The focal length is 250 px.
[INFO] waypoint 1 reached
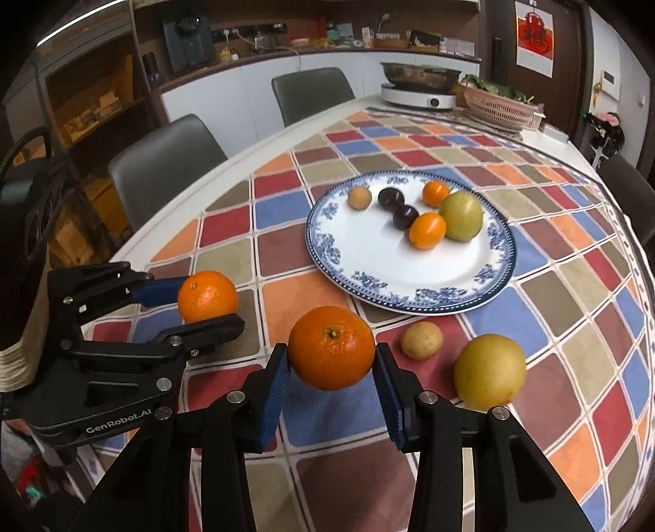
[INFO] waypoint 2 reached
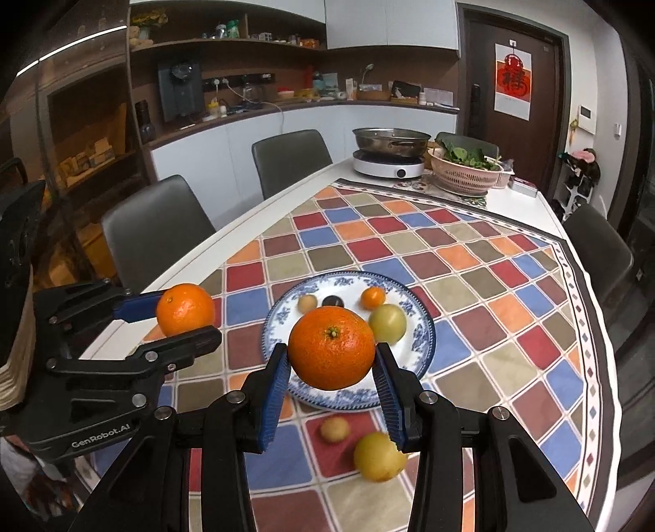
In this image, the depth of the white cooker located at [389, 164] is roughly 68.8 centimetres.
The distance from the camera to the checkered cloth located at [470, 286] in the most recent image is 36.9 centimetres.
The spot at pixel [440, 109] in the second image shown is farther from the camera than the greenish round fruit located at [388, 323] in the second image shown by 109.2 centimetres.
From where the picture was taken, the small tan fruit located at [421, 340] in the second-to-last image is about 15.2 centimetres away.
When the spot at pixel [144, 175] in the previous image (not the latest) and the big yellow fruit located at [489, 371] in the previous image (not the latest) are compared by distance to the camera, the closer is the big yellow fruit located at [489, 371] in the previous image (not the latest).
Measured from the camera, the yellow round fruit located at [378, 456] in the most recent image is 16.8 centimetres away.
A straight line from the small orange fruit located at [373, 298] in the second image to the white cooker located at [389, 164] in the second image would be 53.2 centimetres long.
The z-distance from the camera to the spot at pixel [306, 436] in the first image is 14.0 centimetres.
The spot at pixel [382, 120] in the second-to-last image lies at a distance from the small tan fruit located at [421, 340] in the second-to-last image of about 57.4 centimetres.
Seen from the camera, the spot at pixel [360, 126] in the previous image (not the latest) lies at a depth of 48.8 centimetres.
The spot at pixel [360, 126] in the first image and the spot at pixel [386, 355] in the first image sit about 54.3 centimetres from each other.
